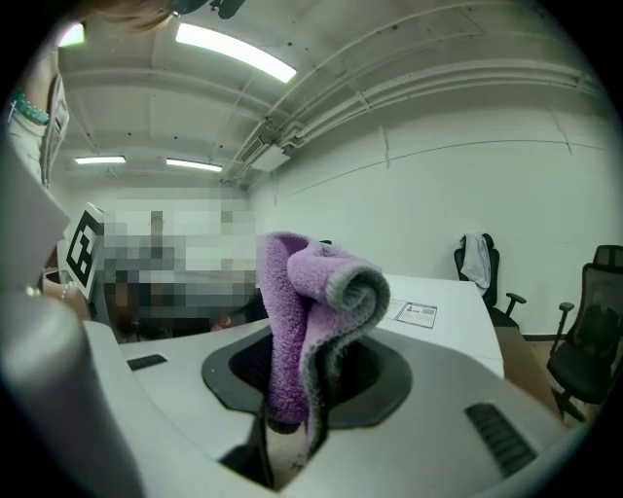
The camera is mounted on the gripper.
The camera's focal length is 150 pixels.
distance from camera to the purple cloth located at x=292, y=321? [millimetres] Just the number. 66
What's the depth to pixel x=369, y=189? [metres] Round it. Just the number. 1.88
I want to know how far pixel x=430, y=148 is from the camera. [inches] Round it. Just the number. 50
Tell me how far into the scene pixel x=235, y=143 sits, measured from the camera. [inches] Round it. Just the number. 110
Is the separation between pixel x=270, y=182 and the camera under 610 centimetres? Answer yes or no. yes
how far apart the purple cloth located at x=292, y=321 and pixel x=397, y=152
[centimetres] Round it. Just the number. 224
